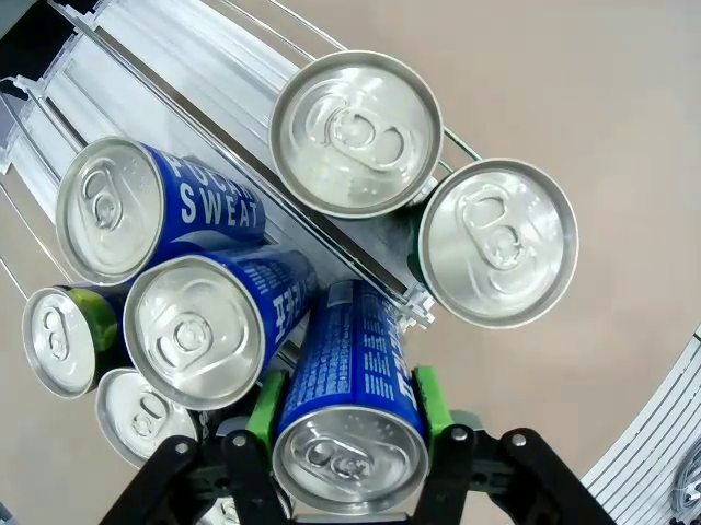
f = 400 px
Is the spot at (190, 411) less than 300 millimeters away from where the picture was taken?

yes

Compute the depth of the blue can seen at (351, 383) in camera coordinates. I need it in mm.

~115 millimeters

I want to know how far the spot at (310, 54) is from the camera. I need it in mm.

~243 millimeters

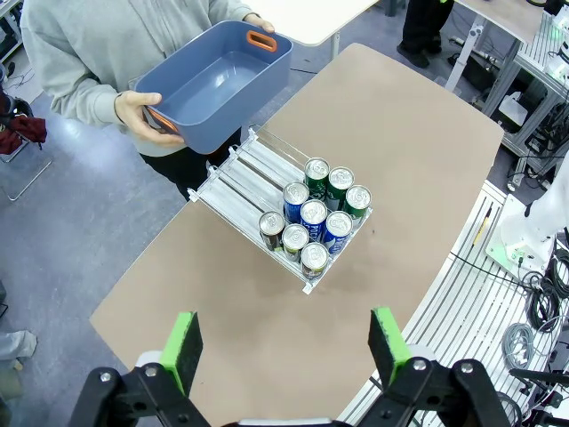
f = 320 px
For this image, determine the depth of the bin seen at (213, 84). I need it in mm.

~645 millimeters

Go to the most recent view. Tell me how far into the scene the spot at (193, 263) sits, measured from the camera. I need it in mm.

~724 millimeters

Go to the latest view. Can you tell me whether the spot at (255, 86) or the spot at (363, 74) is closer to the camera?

the spot at (255, 86)

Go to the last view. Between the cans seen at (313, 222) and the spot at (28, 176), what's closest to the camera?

the cans seen at (313, 222)

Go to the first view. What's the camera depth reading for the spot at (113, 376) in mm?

~140 millimeters

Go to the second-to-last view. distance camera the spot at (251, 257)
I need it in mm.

~147 millimeters

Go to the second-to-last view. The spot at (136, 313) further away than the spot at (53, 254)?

no

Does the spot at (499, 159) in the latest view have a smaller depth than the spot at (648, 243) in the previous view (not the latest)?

no

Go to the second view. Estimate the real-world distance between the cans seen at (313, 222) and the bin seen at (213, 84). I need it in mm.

~368 millimeters

